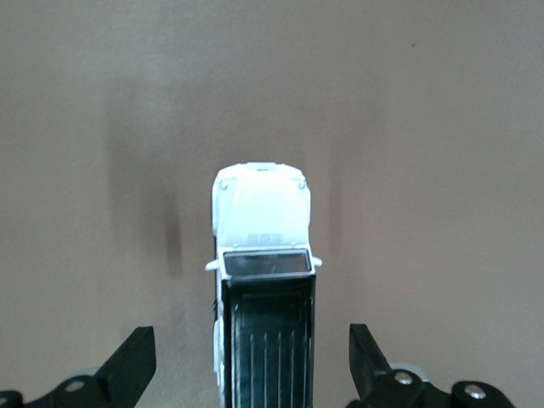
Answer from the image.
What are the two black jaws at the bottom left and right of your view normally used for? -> Gripping and holding objects
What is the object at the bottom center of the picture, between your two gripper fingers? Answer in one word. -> Car
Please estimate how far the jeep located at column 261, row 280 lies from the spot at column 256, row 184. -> 4.6 centimeters
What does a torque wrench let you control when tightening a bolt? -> How tightly it's turned
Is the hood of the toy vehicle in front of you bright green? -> No, the hood is white.
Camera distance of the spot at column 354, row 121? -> 19.7 centimeters
